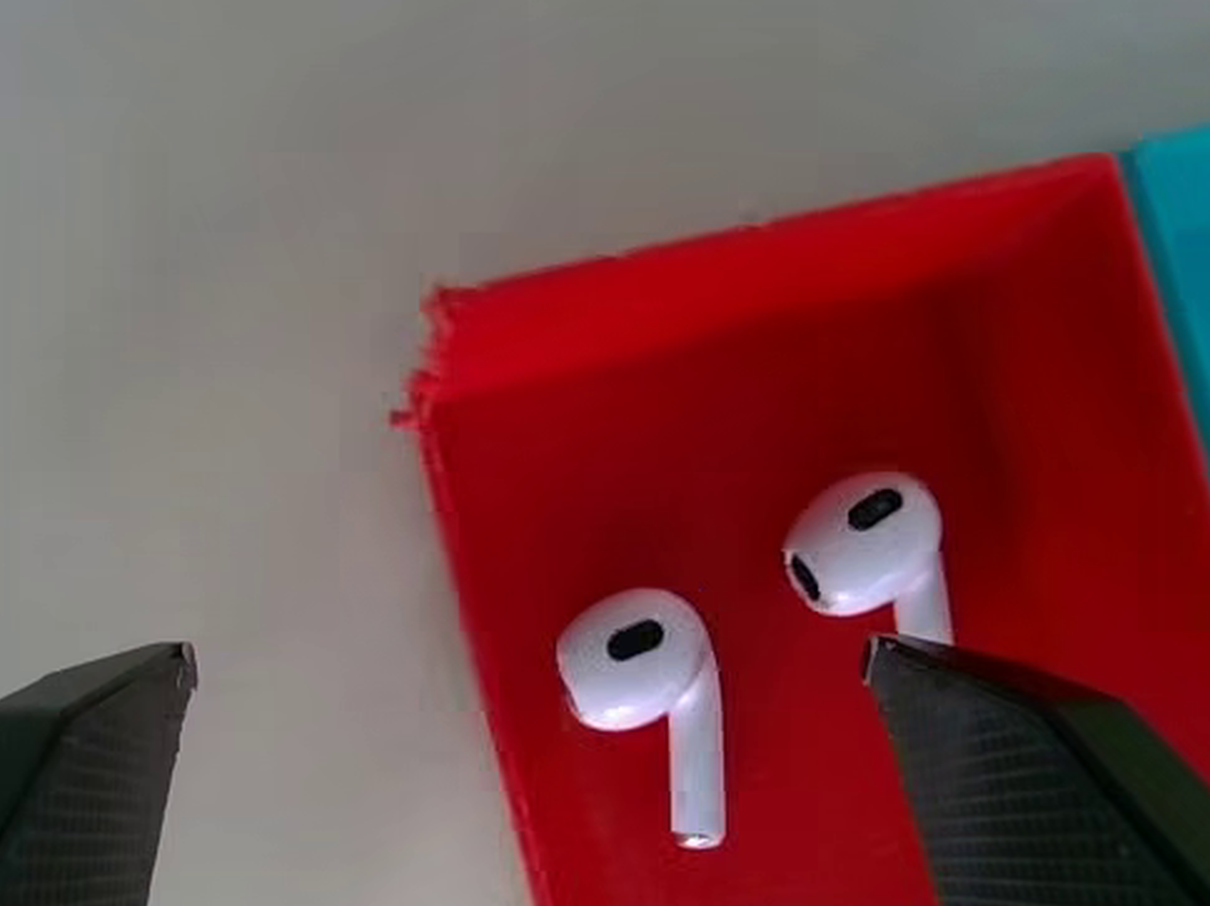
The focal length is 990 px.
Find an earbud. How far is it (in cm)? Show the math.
Position in the image: (634, 660)
Edge pixels: (615, 597), (698, 846)
Size in the image = √((698 − 615)² + (846 − 597)²) = 262 px
Actual size ≈ 4.1 cm
Distance from the camera = focal length × actual size / size in the image = 990 × 4.1 / 262 = 15.5 cm
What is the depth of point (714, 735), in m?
0.154
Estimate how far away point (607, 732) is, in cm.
16.2
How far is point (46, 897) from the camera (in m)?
0.068
